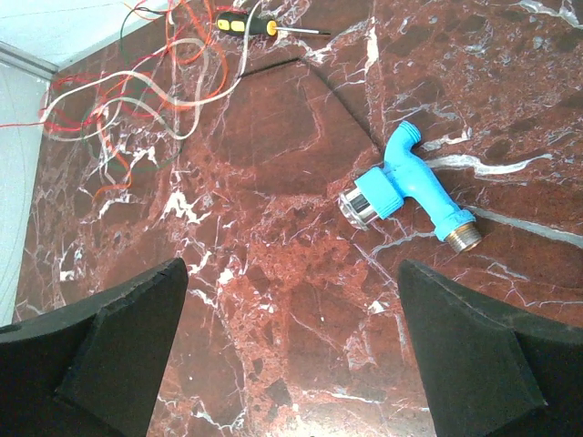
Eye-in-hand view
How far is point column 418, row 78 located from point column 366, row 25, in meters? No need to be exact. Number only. 0.08
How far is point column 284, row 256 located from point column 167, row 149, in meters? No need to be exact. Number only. 0.24
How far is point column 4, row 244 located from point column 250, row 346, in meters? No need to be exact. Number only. 0.67
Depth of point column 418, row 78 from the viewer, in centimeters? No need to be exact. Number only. 29
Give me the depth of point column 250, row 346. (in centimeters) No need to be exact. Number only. 35
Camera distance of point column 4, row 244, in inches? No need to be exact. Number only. 29
